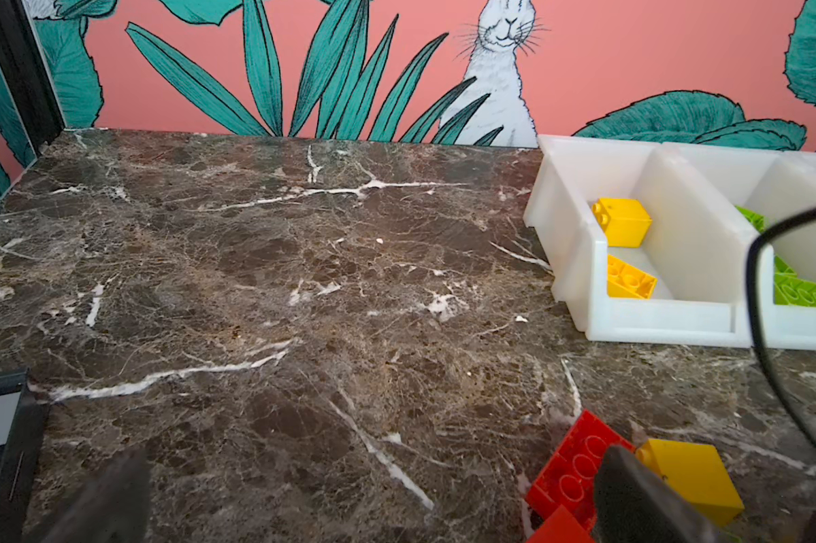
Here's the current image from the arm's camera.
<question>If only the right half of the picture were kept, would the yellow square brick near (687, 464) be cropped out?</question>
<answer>no</answer>
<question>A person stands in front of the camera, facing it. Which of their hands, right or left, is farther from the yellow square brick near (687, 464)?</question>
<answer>right</answer>
